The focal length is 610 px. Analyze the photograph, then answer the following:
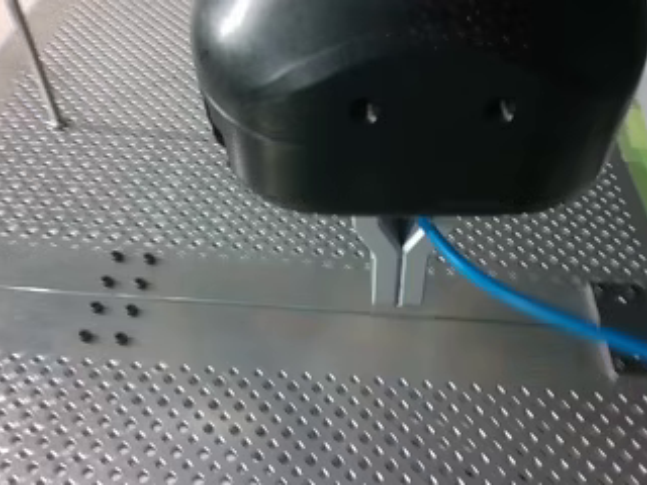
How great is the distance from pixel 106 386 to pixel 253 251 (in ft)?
0.593

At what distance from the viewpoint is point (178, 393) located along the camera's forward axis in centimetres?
49.6

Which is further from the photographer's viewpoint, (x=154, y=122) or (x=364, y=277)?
(x=154, y=122)

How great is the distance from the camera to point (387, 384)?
499 mm

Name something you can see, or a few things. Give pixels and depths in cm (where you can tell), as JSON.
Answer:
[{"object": "bench", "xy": [223, 425], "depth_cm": 47.4}, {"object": "blue cable", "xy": [548, 312]}]

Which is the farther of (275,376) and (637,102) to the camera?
(637,102)

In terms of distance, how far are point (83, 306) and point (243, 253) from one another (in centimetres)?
14.8

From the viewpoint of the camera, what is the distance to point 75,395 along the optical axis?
0.492m

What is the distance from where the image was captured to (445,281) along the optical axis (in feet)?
1.886

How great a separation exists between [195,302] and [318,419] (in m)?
0.160

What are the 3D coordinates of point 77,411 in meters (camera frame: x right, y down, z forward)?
(-0.189, 0.131, 0.482)

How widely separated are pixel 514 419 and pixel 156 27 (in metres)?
0.712

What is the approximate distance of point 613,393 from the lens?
0.494 metres

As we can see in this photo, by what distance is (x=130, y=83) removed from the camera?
0.790 meters

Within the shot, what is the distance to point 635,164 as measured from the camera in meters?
0.698

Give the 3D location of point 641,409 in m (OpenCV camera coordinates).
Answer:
(0.258, 0.135, 0.485)

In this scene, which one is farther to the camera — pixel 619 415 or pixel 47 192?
pixel 47 192

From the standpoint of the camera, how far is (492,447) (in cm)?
46.4
